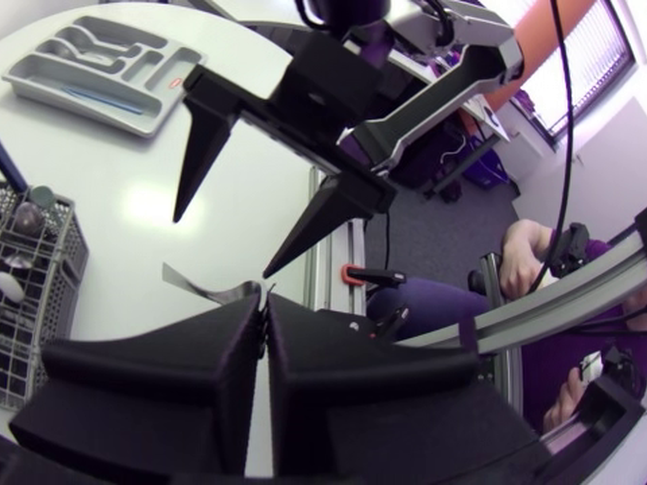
The distance from the camera to pixel <198, 97> is sixteen centimetres.
Pixel <267, 240> appears at a camera distance of forty-six centimetres.
The nearer to the camera, of pixel <454, 135> and pixel <503, 227>, is pixel <454, 135>.
The camera sees pixel <278, 92> at a depth of sixteen centimetres.
From the viewpoint of this photo, pixel <282, 171> is fifty-three centimetres away.
Pixel <113, 275> appears at a camera distance of thirty-two centimetres.
